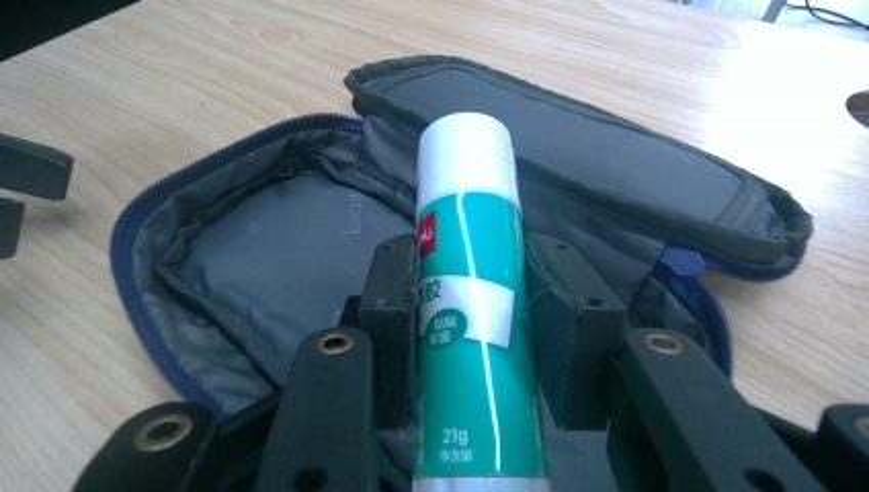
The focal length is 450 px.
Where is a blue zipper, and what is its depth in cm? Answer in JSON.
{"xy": [183, 179], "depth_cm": 18.5}
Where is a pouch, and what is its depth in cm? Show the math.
Position in the image: (249, 236)
Edges: (111, 255), (790, 194)
Span in pixels = √((790 - 111)² + (255 - 194)²) = 682 px
Actual span ≈ 28.2 cm
Distance = focal length × actual span / span in pixels = 450 × 28.2 / 682 = 18.6 cm
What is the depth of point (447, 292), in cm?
8.9
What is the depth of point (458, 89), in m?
0.260
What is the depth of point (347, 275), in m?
0.194
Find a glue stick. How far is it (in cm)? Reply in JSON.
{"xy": [480, 435], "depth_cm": 7.4}
